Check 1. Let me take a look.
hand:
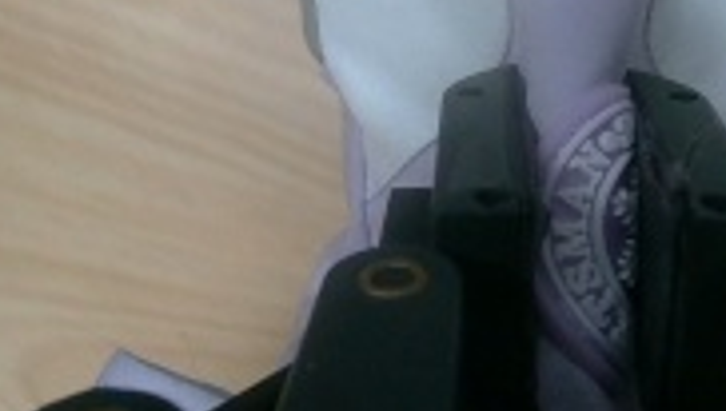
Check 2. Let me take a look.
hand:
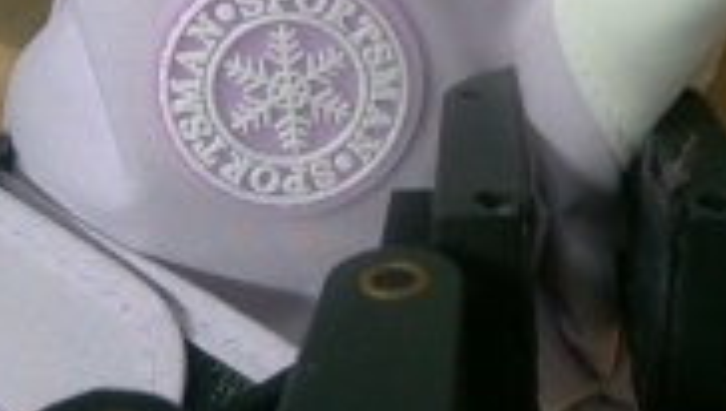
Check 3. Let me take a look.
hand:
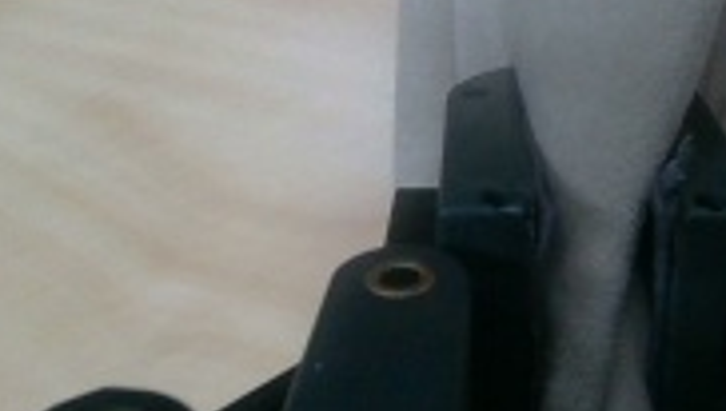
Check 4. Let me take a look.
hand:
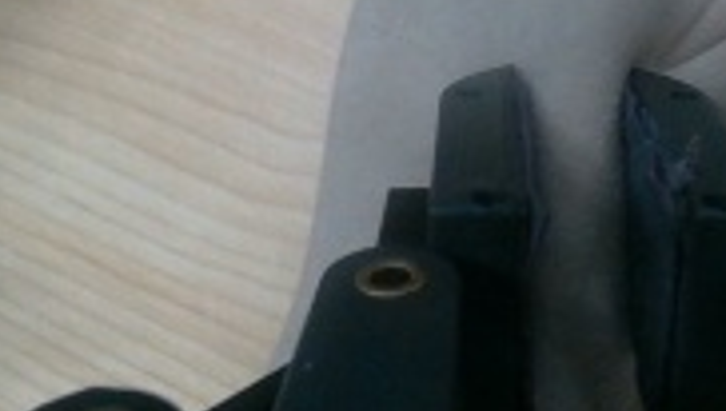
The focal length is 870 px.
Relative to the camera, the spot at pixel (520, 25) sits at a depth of 13 centimeters.
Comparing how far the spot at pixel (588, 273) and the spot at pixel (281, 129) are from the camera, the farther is the spot at pixel (281, 129).
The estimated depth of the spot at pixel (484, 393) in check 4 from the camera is 8 centimeters.
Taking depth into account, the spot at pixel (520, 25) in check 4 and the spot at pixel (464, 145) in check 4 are 5 centimeters apart.
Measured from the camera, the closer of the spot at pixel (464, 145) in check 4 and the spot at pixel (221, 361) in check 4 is the spot at pixel (464, 145) in check 4.
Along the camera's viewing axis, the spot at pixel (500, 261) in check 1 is 8 centimeters out.
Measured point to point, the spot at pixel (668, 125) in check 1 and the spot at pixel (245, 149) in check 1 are 10 centimeters apart.
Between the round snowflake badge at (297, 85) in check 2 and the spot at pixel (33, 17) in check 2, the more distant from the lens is the spot at pixel (33, 17) in check 2.
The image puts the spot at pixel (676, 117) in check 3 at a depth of 9 centimeters.
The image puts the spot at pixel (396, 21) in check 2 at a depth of 9 centimeters.
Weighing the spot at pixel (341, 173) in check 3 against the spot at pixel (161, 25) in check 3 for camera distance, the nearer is the spot at pixel (341, 173) in check 3.
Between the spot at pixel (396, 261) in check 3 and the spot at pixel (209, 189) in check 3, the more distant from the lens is the spot at pixel (209, 189) in check 3.
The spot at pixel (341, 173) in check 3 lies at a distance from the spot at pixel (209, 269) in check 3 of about 4 centimeters.
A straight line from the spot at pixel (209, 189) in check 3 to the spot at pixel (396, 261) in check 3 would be 14 centimeters long.
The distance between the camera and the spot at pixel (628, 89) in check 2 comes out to 9 centimeters.
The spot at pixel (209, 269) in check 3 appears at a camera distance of 20 centimeters.
